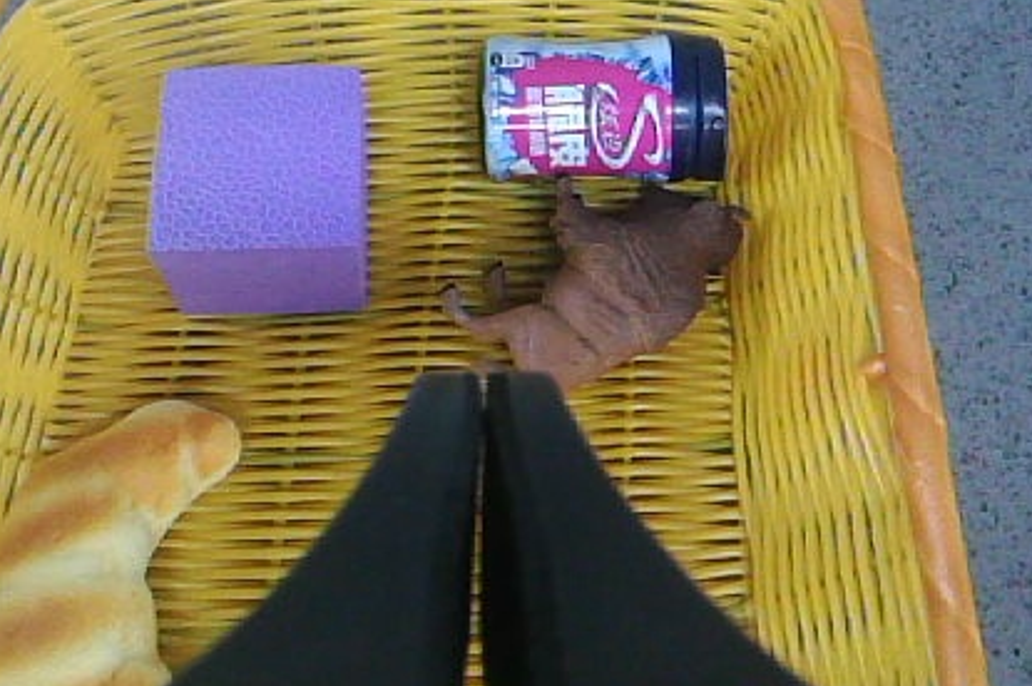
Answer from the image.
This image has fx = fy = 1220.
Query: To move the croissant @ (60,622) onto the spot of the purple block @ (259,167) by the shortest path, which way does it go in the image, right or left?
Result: right
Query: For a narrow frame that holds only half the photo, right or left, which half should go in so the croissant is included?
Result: left
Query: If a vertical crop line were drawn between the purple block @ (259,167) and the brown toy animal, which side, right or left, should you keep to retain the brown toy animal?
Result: right
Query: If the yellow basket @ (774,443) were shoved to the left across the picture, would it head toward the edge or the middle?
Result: the middle
